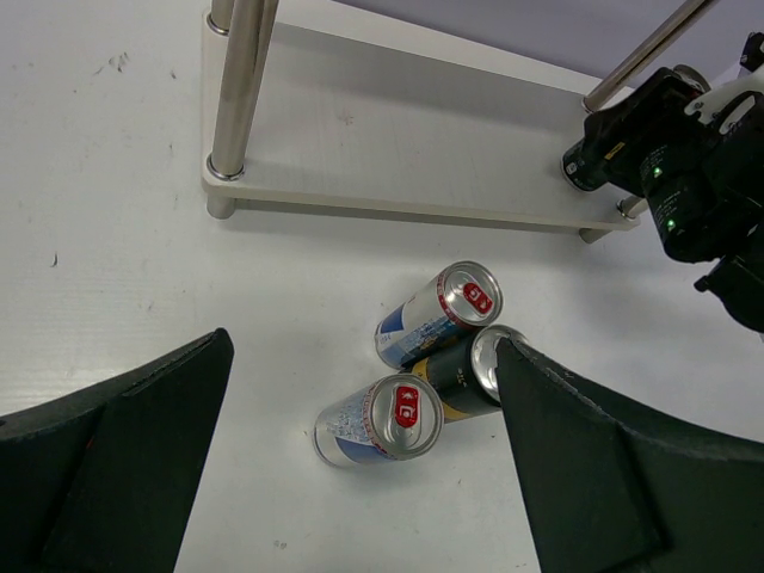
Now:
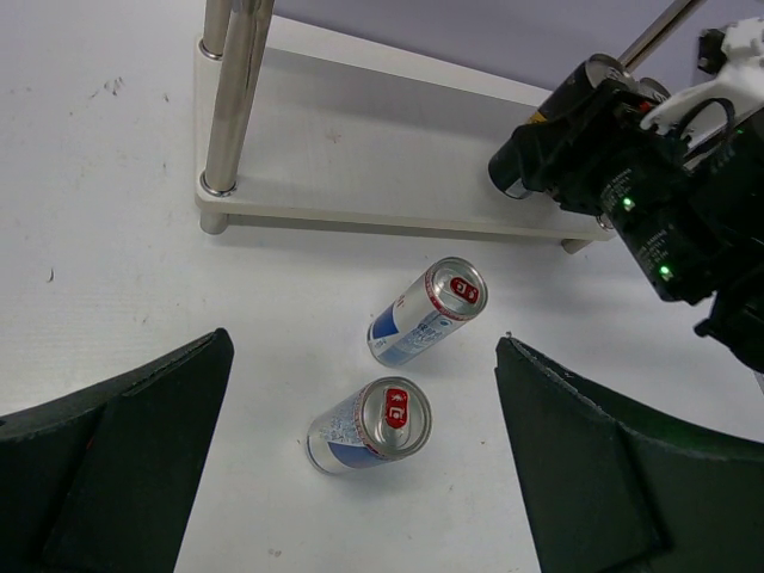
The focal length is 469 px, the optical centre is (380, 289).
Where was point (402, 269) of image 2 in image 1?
[416, 258]
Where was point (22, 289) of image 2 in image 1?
[25, 273]
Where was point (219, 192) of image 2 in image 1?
[226, 176]
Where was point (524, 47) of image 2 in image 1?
[547, 24]
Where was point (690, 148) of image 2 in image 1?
[723, 132]
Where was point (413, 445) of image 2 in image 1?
[423, 445]
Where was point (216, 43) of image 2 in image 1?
[224, 17]
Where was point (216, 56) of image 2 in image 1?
[224, 31]
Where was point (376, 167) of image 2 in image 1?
[390, 151]
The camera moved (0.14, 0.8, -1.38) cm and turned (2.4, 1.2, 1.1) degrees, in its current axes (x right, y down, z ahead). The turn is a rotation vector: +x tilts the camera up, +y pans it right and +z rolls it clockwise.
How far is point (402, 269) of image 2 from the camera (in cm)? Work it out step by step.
In image 1: (416, 258)
Lens distortion: small
With the camera's turn undone = (416, 258) rotated by (-2.4, -1.2, -1.1) degrees = (406, 277)
Disparity in y = 277 − 269 = 8 px, too small to triangulate
Estimated depth ≈ 51.2 cm
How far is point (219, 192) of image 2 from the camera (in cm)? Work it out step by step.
In image 1: (226, 176)
Lens distortion: small
With the camera's turn undone = (226, 176) rotated by (-2.4, -1.2, -1.1) degrees = (215, 199)
Disparity in y = 199 − 192 = 7 px, too small to triangulate
Estimated depth ≈ 38.8 cm
